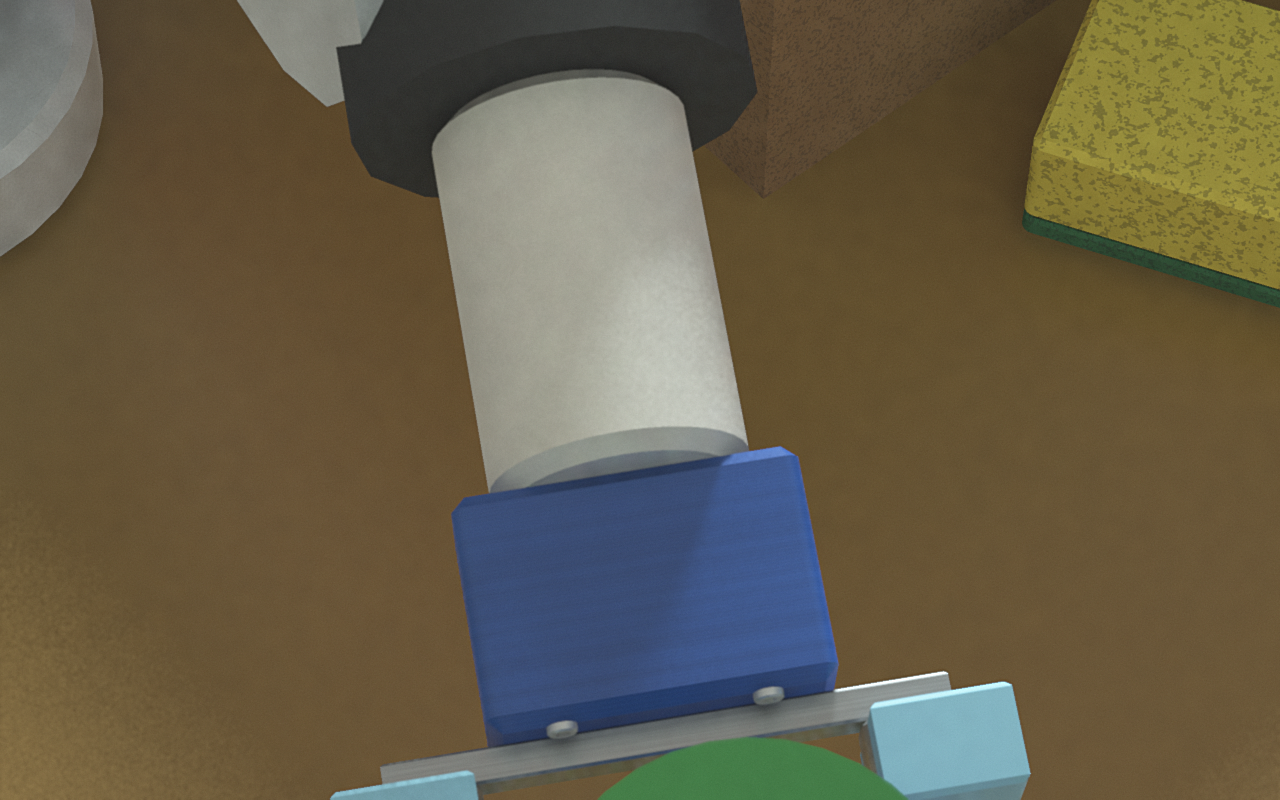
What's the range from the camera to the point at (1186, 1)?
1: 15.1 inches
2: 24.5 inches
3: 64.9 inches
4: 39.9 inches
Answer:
4
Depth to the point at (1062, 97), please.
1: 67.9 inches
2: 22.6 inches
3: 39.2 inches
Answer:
3
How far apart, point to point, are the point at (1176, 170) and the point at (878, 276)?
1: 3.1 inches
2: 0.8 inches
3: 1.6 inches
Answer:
1
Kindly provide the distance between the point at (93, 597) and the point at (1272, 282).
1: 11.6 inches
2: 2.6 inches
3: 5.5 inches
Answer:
1
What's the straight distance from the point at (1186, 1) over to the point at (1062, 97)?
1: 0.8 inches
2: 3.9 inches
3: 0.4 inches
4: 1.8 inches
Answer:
4
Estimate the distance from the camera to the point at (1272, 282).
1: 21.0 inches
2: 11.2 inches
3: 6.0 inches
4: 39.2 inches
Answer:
4
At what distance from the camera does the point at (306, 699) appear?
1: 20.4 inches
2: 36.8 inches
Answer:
2
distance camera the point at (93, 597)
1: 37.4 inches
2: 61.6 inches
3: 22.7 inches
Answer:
1
